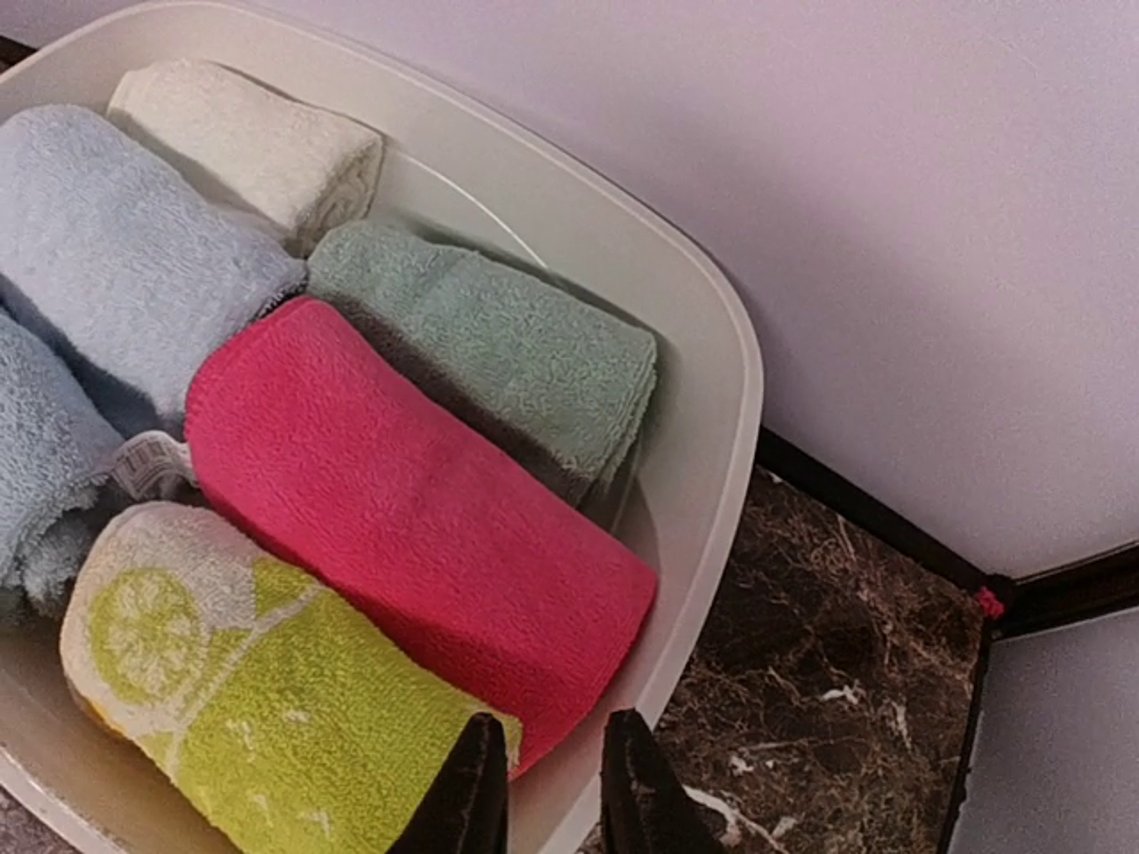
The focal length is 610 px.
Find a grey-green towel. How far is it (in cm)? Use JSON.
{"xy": [540, 369], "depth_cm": 21.5}
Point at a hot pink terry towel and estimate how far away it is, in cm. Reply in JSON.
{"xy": [323, 452], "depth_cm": 16.3}
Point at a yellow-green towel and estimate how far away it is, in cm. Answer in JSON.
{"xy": [306, 737], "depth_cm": 11.8}
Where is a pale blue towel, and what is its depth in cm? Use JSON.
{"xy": [57, 443], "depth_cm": 13.8}
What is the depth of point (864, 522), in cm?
31.4
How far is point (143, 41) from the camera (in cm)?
20.8
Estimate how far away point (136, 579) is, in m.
0.13
